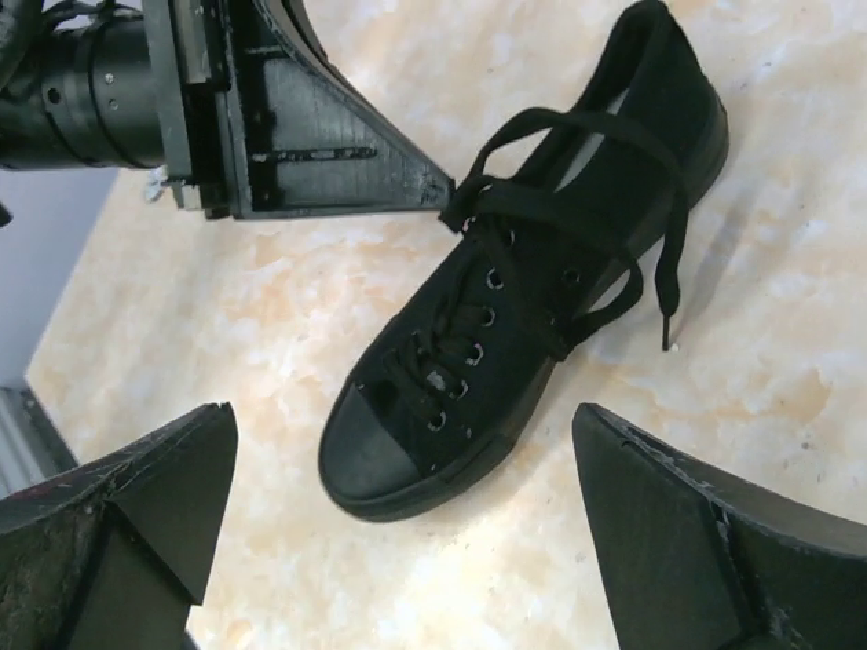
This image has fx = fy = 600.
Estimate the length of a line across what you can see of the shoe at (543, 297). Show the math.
Physical size ≈ 22.1 cm
Endpoints: (420, 512), (689, 46)
Size in pixels = sqrt((689 - 420)^2 + (512 - 46)^2) = 538 px
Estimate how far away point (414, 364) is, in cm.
27.0
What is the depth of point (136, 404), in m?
0.495
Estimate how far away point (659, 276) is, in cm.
23.9
